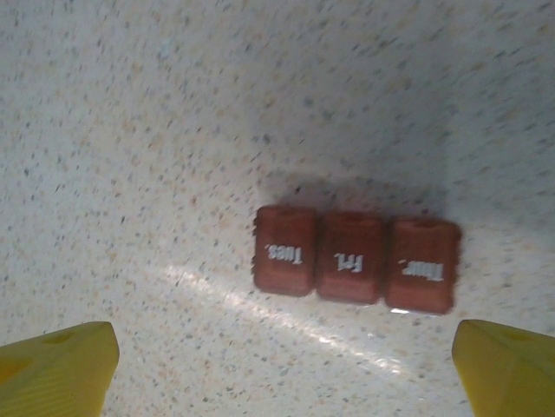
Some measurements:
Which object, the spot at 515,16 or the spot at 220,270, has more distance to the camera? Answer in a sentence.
Of the spot at 515,16 and the spot at 220,270, the one farther from the camera is the spot at 220,270.
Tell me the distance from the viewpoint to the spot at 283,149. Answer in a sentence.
Measured from the camera, the spot at 283,149 is 167 mm away.
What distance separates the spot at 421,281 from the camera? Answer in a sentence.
Seen from the camera, the spot at 421,281 lies at a depth of 138 mm.
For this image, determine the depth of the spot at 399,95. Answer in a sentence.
The camera sees the spot at 399,95 at a depth of 151 mm.
